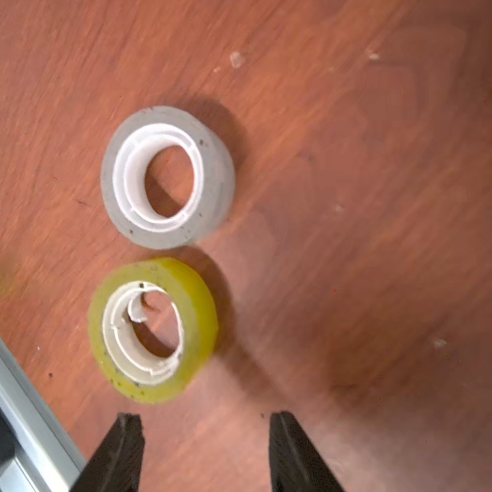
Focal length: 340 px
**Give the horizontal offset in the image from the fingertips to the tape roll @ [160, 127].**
1.9 cm to the left or so.

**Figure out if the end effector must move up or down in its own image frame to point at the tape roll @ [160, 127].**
Shift up, then it points at the tape roll @ [160, 127].

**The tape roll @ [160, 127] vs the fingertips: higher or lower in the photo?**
In the photo, the tape roll @ [160, 127] appears higher than the fingertips.

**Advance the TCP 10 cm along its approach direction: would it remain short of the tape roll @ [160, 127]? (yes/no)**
no

